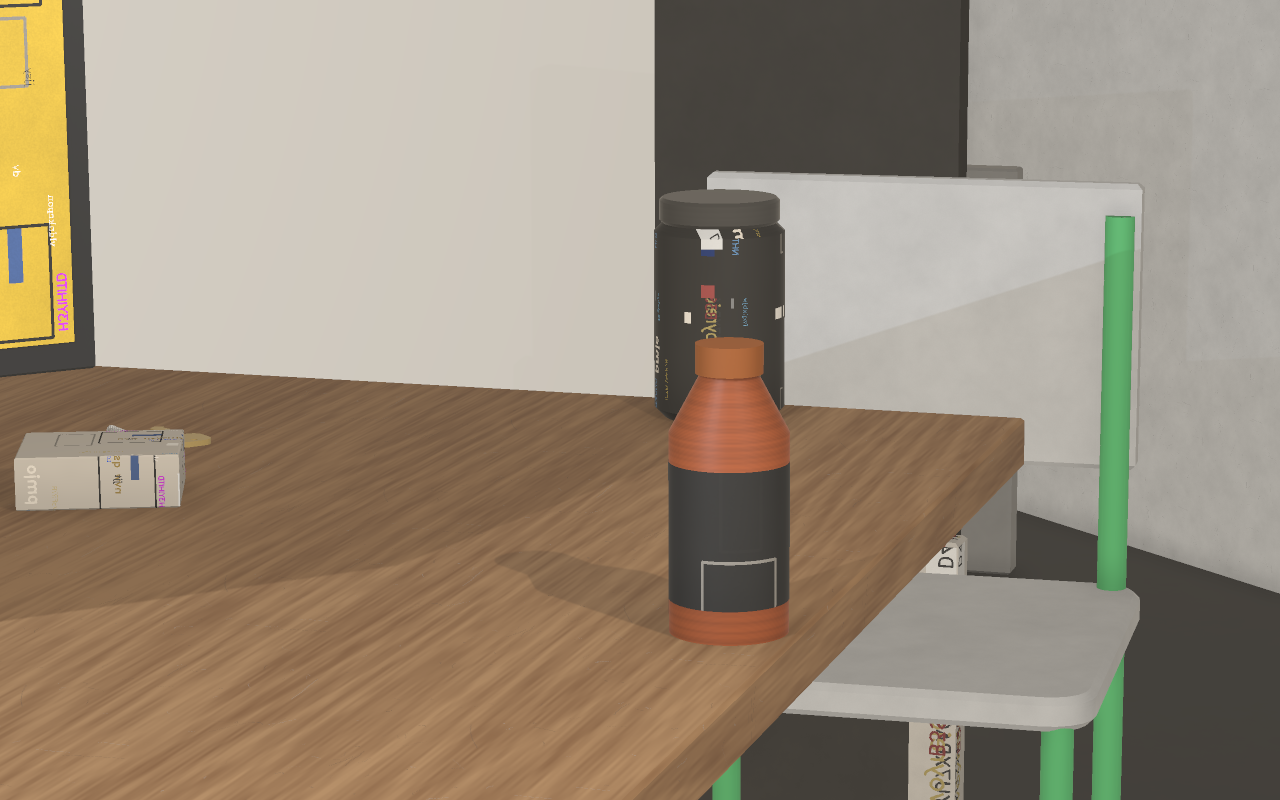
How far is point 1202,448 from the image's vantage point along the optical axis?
5082 millimetres

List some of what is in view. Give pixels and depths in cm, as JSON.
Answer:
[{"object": "box", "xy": [100, 470], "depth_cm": 167.4}]

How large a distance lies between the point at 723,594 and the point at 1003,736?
287.6cm

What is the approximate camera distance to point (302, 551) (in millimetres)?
1585

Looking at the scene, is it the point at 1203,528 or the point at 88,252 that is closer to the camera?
the point at 88,252

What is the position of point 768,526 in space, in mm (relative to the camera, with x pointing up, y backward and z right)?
(-55, -1406, 56)

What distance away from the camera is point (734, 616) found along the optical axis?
1408 mm

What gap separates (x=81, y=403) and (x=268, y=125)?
2980 millimetres

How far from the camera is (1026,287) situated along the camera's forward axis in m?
3.10

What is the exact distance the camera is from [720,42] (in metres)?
3.62

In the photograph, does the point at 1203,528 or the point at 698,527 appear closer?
the point at 698,527

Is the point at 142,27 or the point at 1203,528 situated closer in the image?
the point at 142,27

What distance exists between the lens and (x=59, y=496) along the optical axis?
5.492ft

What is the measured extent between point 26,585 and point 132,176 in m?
3.35

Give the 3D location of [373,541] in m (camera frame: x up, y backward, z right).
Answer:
(-0.070, -1.605, -0.132)

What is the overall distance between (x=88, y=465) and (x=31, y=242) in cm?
36.9

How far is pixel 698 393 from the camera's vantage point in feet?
4.62

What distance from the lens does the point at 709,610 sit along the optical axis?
140.9cm
